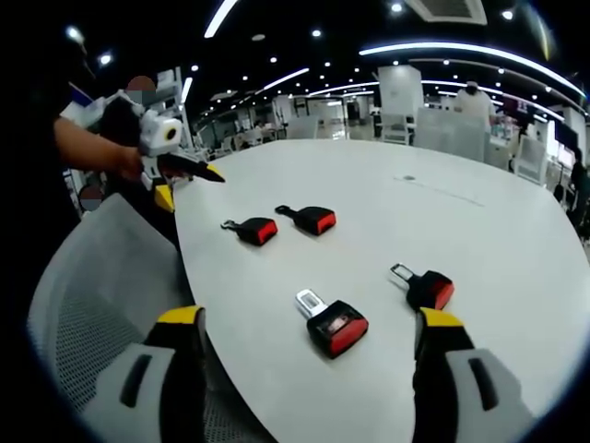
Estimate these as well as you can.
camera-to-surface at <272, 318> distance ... 0.7 feet.
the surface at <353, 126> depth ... 17.4 feet.
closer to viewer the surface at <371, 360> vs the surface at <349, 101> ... The surface at <371, 360>.
